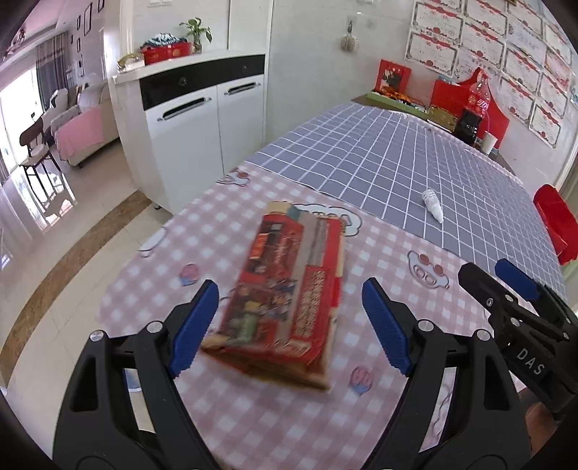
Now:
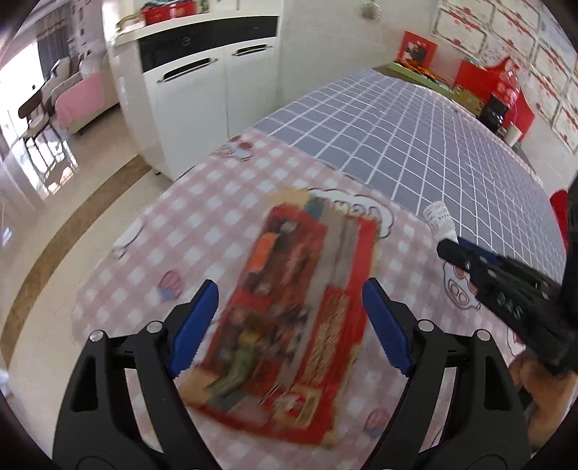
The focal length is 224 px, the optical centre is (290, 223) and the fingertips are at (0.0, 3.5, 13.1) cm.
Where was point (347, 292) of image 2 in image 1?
[322, 268]
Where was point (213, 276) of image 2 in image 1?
[222, 266]
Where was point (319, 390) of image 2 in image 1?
[309, 342]
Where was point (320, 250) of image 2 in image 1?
[300, 241]
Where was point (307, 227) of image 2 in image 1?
[289, 226]
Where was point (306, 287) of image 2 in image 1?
[292, 266]
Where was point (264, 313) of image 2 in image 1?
[263, 286]
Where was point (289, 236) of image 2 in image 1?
[277, 233]
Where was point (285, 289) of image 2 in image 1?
[276, 268]
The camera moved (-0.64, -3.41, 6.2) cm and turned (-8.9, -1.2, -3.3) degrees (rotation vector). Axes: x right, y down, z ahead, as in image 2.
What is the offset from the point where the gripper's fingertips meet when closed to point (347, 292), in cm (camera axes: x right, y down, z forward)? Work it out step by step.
In image 1: (322, 268)
Lens distortion: small
With the camera's turn undone = (322, 268) rotated by (8.9, 1.2, 3.3) degrees = (325, 235)
Shift in y = 235 - 292 = -57 px
Pixels from centre = 235 - 223 = 12 px
Depth = (focal length * move down - pixels from centre * move ahead) / shift = (224 * (-3.41) - 12 * 6.2) / (-57) = (-763.84 - 74.4) / (-57) = -838.24 / (-57) = 14.7 cm
Right of the camera ≈ 3.9 cm
Down from the camera ≈ 4.8 cm
Offset = (right, down, depth) - fingertips = (3.9, 4.8, 14.7) - (0.0, 3.5, 13.1) = (3.9, 1.3, 1.6) cm
Would the fingertips close on that exact spot? maybe
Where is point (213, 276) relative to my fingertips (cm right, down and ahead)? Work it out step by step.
In image 1: (222, 266)
Lens distortion: small
With the camera's turn undone = (222, 266) rotated by (8.9, 1.2, 3.3) degrees = (227, 227)
Shift in y = 227 - 276 = -49 px
Pixels from centre = 227 - 223 = 4 px
Depth = (focal length * move down - pixels from centre * move ahead) / shift = (224 * (-3.41) - 4 * 6.2) / (-49) = (-763.84 - 24.8) / (-49) = -788.64 / (-49) = 16.1 cm
Right of the camera ≈ -5.9 cm
Down from the camera ≈ 4.1 cm
Offset = (right, down, depth) - fingertips = (-5.9, 4.1, 16.1) - (0.0, 3.5, 13.1) = (-5.9, 0.6, 3.0) cm
Would the fingertips close on that exact spot? no
